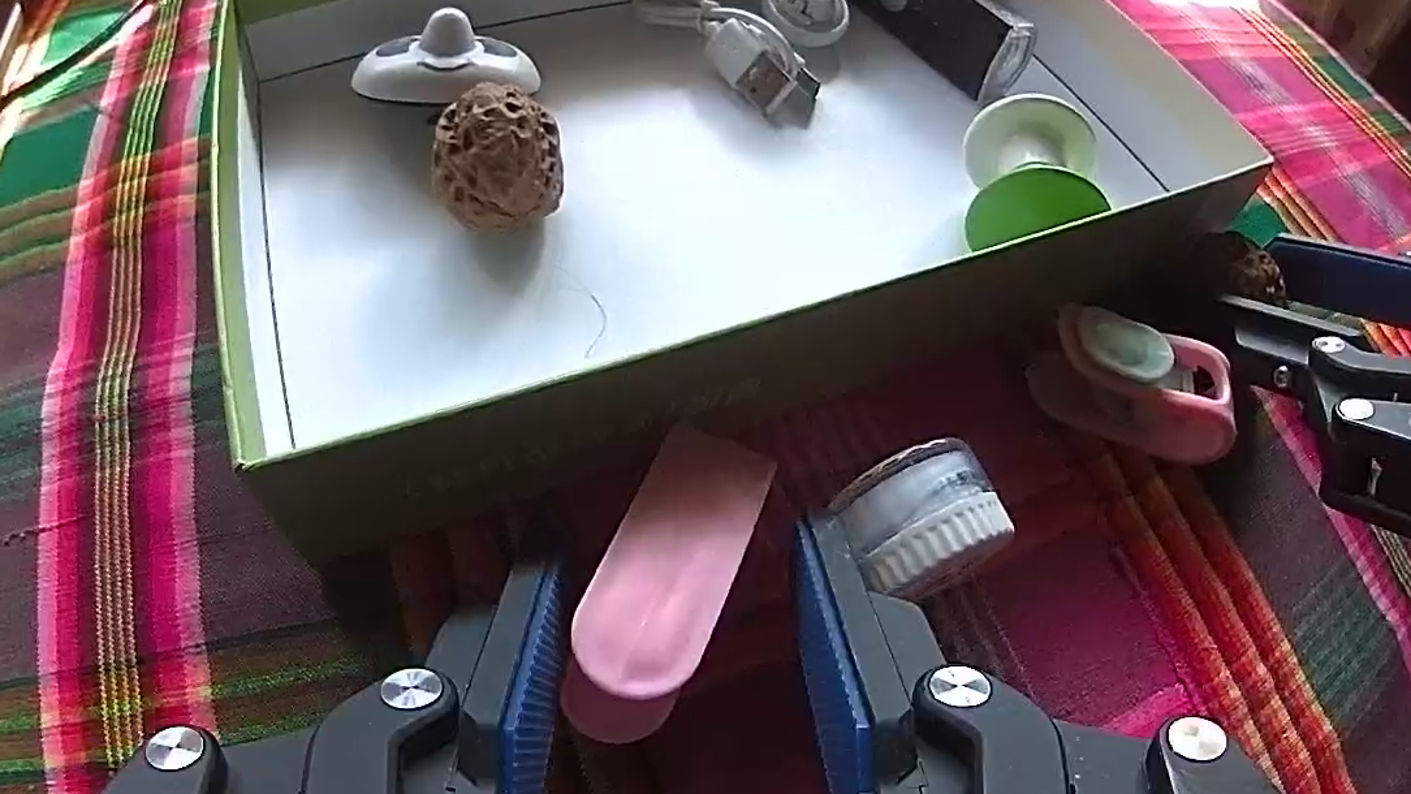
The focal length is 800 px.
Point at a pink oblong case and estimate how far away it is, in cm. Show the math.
Pixel: (665, 586)
Edges: (599, 561), (720, 617)
Size in the image = sqrt((720 - 599)**2 + (617 - 561)**2) = 133 px
Real size ~ 1.8 cm
Distance = focal length * real size / size in the image = 800 * 1.8 / 133 = 10.8 cm
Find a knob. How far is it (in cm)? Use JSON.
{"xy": [447, 56], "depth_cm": 17.1}
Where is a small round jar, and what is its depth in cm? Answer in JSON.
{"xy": [926, 512], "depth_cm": 11.2}
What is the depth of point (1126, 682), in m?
0.121
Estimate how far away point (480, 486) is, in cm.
12.1
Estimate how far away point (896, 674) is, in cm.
8.0
